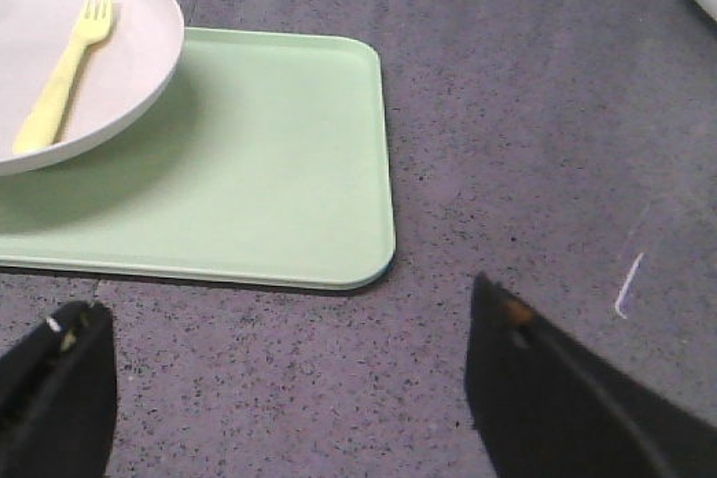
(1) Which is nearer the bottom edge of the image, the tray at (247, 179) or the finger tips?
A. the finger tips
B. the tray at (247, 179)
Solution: A.
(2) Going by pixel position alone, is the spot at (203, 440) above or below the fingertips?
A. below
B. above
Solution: A.
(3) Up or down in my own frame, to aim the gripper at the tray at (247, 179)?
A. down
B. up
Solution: A.
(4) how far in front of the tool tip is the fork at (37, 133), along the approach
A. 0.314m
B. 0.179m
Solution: A.
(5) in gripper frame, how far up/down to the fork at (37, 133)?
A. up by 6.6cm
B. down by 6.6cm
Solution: B.
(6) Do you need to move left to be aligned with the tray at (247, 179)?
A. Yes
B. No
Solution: A.
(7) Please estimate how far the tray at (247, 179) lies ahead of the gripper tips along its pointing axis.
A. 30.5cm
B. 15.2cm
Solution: A.
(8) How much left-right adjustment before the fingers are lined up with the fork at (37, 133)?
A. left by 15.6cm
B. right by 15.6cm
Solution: A.
